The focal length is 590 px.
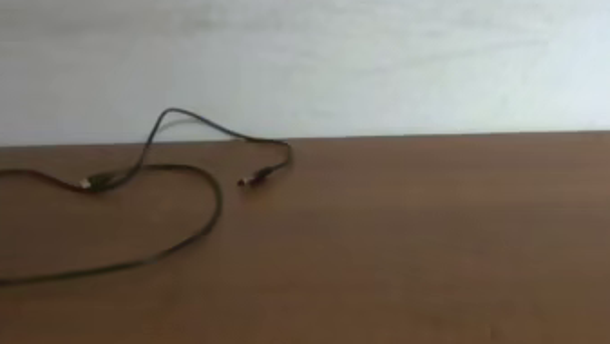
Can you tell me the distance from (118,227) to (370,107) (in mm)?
273

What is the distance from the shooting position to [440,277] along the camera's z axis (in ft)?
1.31

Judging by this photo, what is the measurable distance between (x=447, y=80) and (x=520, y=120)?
89mm

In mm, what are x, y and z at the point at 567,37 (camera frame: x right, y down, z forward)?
(258, -133, 559)

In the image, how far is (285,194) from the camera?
524 mm

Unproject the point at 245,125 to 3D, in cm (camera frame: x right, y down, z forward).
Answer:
(-6.1, -4.8, 64.0)

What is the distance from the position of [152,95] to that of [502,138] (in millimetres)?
364

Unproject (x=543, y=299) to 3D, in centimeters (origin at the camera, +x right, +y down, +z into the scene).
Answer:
(15.7, 8.4, 36.6)

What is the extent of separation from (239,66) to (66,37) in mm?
171

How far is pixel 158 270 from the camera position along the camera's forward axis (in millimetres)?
436

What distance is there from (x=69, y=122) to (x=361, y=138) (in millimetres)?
310

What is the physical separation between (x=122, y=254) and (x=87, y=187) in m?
0.14

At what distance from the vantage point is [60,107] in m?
0.66

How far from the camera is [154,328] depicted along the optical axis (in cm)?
37.8

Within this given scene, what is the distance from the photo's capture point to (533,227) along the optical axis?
444mm

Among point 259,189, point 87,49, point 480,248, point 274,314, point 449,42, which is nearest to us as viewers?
point 274,314

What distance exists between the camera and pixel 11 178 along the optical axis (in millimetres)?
600

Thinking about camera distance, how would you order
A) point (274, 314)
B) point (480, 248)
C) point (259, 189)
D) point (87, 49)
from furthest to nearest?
point (87, 49) > point (259, 189) > point (480, 248) > point (274, 314)

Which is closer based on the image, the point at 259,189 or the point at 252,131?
the point at 259,189

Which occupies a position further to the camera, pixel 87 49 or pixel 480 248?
pixel 87 49

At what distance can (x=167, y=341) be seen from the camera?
1.202ft

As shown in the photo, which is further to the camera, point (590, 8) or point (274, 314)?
point (590, 8)

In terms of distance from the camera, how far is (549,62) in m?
0.57
